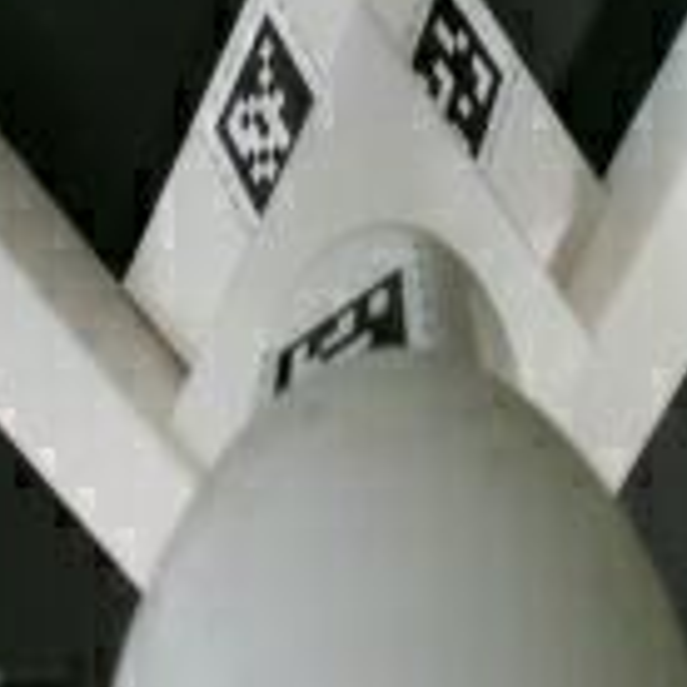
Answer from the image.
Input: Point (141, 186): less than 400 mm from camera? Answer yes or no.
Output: Yes
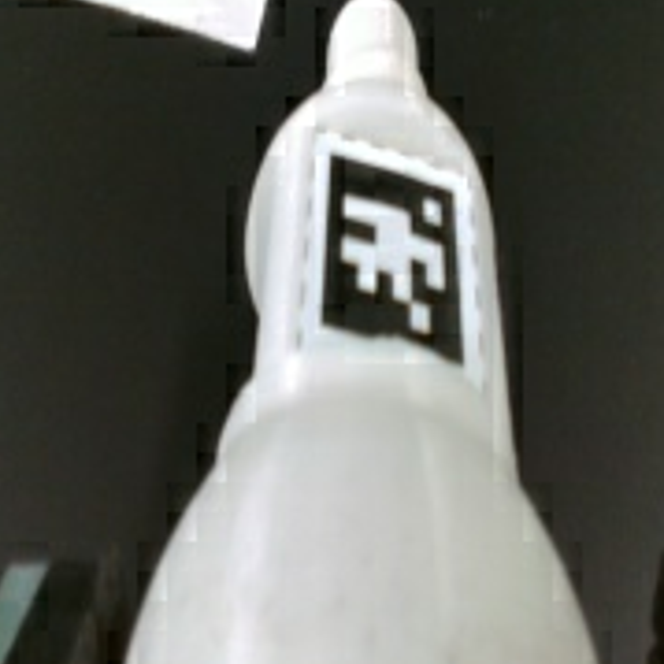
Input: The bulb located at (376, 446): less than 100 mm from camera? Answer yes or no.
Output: Yes
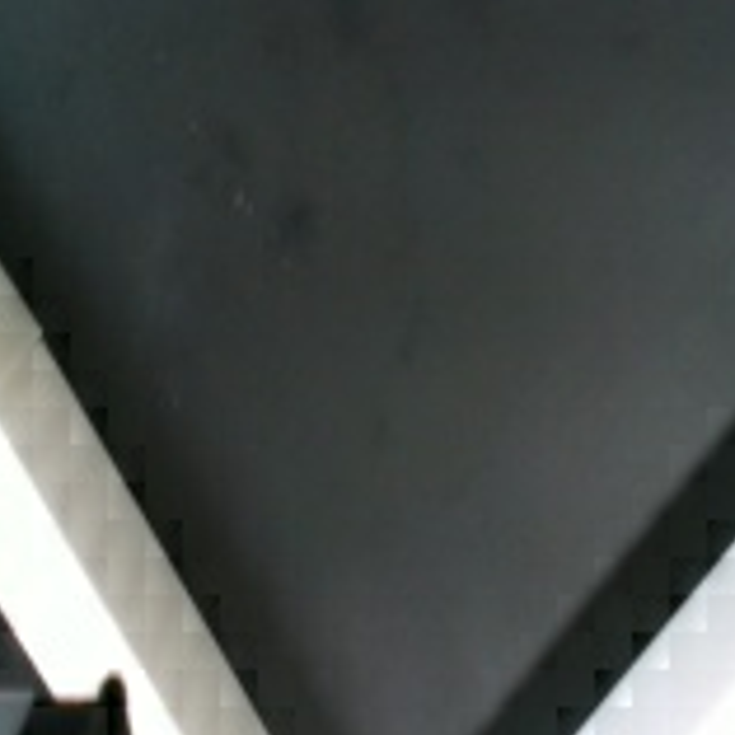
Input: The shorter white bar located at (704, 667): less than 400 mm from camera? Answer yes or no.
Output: Yes
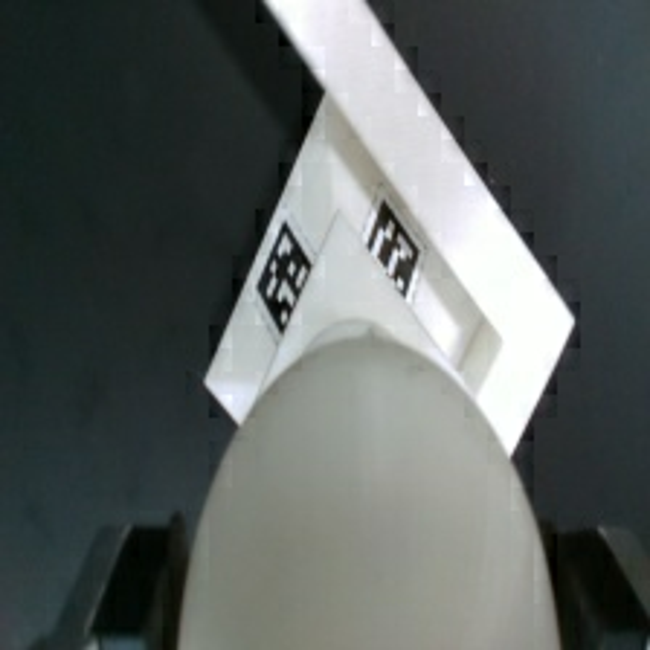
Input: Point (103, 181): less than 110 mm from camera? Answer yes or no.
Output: No
